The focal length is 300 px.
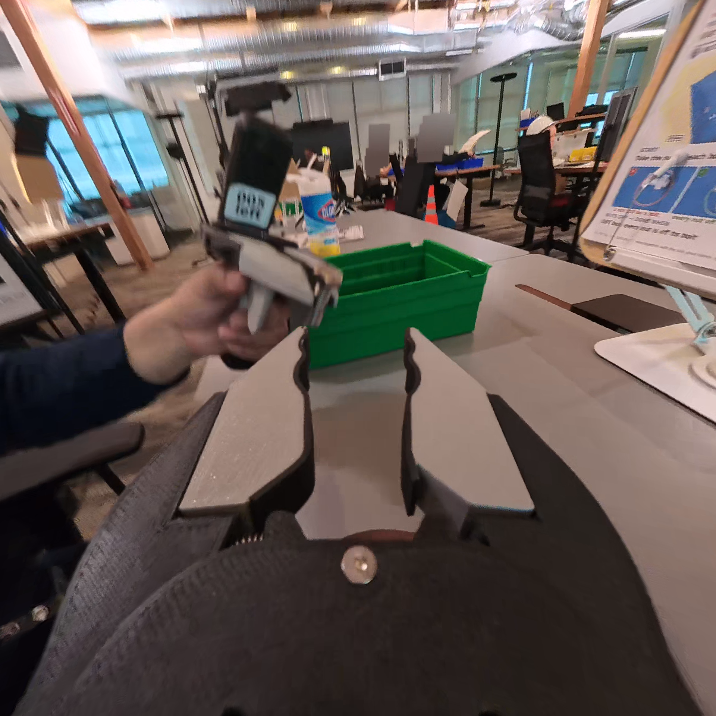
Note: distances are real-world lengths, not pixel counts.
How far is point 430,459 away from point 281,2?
5.179 m

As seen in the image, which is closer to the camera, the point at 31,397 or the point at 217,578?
the point at 217,578

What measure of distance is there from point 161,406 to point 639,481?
6.508ft

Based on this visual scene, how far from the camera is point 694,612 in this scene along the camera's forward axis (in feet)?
0.558

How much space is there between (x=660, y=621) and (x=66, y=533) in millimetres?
706

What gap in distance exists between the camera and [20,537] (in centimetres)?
30.0

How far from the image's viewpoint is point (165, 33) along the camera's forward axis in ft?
13.921

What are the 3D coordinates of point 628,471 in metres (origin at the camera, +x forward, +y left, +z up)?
(0.245, -0.221, -0.093)

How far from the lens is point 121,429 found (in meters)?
0.464

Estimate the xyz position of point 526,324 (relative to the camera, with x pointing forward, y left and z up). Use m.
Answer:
(0.460, -0.259, 0.051)

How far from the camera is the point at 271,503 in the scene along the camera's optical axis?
2.58 inches

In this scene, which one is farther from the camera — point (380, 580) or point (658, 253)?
point (658, 253)

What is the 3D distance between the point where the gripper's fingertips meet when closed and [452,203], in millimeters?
4548

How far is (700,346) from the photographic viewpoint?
0.353m

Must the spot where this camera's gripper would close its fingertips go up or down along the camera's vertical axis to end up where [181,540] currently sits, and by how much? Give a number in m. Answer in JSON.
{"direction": "down", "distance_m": 0.049}

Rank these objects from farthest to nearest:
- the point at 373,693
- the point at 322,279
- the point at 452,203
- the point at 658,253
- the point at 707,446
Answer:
1. the point at 452,203
2. the point at 658,253
3. the point at 707,446
4. the point at 322,279
5. the point at 373,693

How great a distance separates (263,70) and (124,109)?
5791 mm

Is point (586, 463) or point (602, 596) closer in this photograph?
point (602, 596)

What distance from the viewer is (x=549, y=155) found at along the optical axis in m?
2.187

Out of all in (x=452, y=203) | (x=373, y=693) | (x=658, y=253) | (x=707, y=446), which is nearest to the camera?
(x=373, y=693)

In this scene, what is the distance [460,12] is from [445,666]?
25.159 ft

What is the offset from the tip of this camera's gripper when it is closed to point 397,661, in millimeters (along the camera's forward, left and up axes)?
(-113, -6, -55)

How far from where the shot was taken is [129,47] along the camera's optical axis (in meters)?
4.237

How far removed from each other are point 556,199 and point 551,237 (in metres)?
0.349

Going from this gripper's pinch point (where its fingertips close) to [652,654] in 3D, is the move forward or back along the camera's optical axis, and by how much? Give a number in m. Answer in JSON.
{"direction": "back", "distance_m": 0.109}

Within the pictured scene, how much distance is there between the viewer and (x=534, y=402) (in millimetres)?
322

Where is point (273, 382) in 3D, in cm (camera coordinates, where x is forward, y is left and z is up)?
(9.7, 2.7, -0.8)
